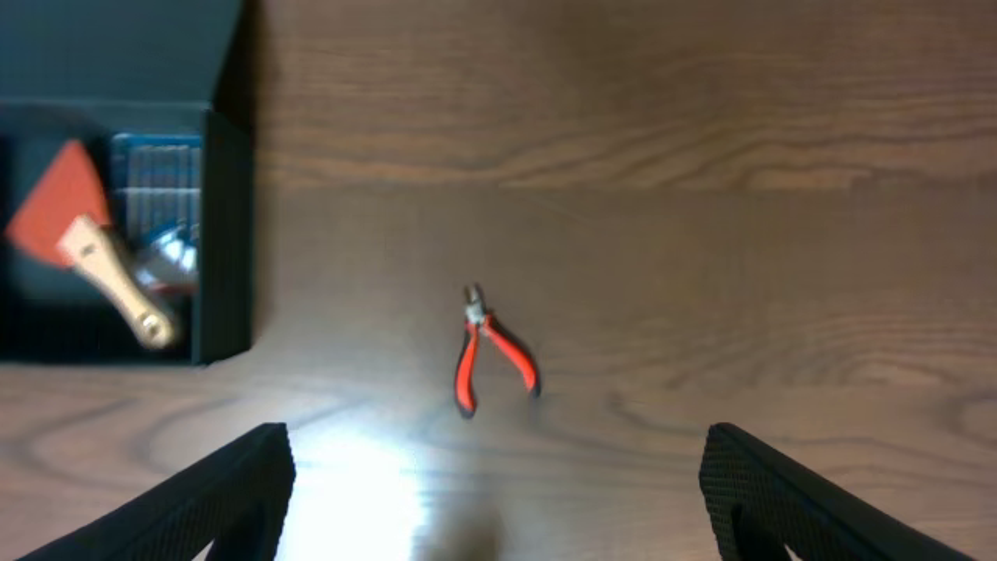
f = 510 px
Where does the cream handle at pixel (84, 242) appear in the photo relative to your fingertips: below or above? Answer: The cream handle at pixel (84, 242) appears above the fingertips in the photo.
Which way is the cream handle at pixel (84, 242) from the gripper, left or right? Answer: The cream handle at pixel (84, 242)? left.
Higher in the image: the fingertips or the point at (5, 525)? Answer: The fingertips are higher in the image.
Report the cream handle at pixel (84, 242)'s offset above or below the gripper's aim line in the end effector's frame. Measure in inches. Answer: The up/down move of the end effector in its own frame that lines it up with the cream handle at pixel (84, 242) is 2.5 inches down.
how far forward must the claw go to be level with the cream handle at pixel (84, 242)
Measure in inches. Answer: The cream handle at pixel (84, 242) is 11.4 inches ahead.
